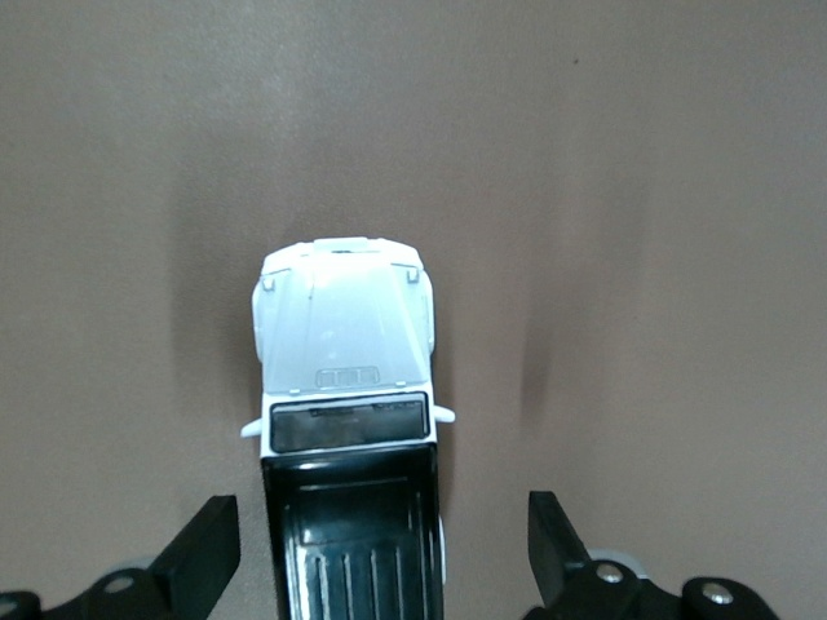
which way in the cam pic up or down so the jaws face the white jeep toy at <348, 426>
up
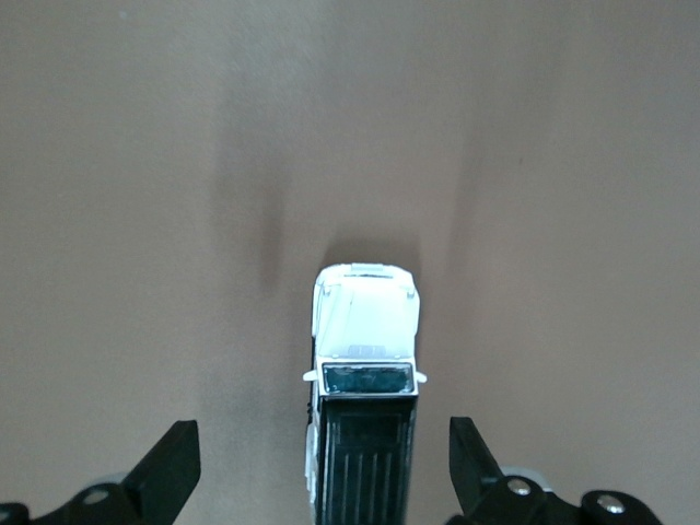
which way in the cam pic up or down so the jaws face the white jeep toy at <365, 371>
up
